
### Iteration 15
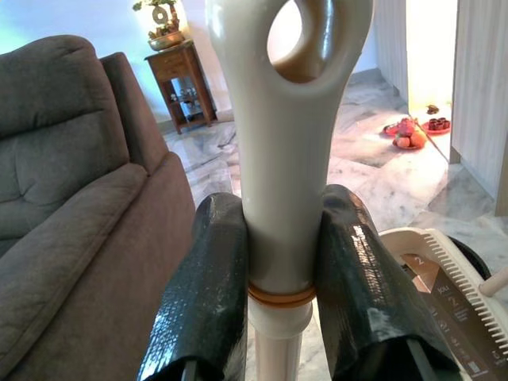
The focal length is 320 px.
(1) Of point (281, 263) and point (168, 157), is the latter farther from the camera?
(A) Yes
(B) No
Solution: (A) Yes
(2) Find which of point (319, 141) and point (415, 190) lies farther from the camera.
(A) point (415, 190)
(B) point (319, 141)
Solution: (A) point (415, 190)
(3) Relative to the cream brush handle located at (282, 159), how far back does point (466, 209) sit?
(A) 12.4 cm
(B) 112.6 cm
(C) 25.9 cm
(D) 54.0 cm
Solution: (B) 112.6 cm
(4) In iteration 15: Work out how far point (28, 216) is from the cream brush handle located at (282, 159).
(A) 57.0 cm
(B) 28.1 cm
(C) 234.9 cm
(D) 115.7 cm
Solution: (D) 115.7 cm

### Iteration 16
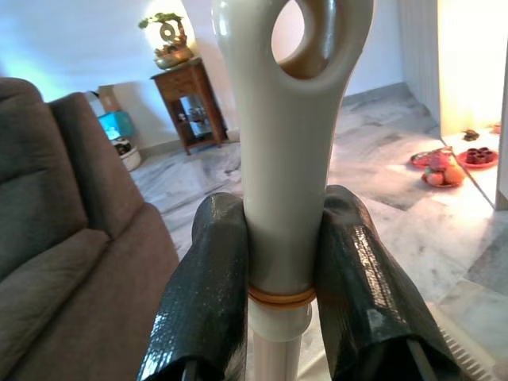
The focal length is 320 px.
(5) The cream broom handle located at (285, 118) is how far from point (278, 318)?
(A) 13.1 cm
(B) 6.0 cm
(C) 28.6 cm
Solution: (B) 6.0 cm
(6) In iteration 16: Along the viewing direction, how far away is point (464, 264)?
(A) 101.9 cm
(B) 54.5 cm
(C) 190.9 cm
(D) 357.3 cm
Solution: (A) 101.9 cm
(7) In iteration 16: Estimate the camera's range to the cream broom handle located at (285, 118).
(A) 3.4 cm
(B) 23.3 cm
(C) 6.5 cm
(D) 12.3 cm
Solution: (C) 6.5 cm
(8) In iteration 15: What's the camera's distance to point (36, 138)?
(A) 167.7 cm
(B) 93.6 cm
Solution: (B) 93.6 cm
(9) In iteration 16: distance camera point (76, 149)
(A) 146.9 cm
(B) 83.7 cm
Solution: (B) 83.7 cm
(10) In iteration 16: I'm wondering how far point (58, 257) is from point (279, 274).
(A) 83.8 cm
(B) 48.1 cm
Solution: (A) 83.8 cm
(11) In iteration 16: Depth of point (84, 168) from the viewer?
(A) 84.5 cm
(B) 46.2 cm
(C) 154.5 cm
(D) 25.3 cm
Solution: (A) 84.5 cm
